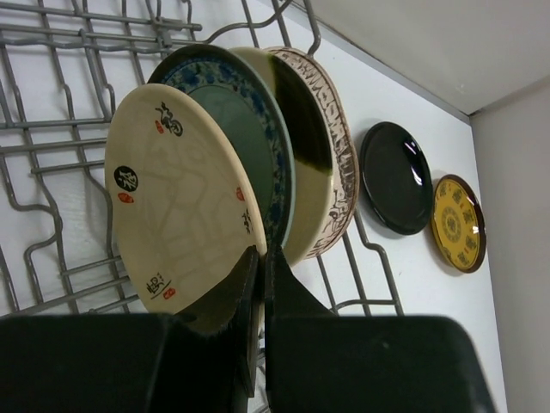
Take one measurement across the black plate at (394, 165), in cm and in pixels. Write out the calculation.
True span: about 14.5 cm
Opposite edges: (379, 123), (414, 233)
Span in pixels = sqrt((414 - 379)^2 + (233 - 123)^2) = 115 px
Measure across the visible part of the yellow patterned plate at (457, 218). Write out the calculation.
True span: about 14.5 cm
Opposite edges: (452, 175), (463, 271)
Span in pixels = sqrt((463 - 452)^2 + (271 - 175)^2) = 97 px
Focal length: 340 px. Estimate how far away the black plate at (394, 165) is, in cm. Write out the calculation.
Distance = focal length * true span / span in pixels = 340 * 14.5 / 115 = 42.9 cm
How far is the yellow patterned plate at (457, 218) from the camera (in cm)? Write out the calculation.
Distance = focal length * true span / span in pixels = 340 * 14.5 / 97 = 50.8 cm
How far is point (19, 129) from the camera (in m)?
0.222
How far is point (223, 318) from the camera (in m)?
0.073
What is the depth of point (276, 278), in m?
0.102
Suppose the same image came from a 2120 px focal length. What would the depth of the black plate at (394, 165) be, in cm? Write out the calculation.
Distance = focal length * true span / span in pixels = 2120 * 14.5 / 115 = 267.3 cm
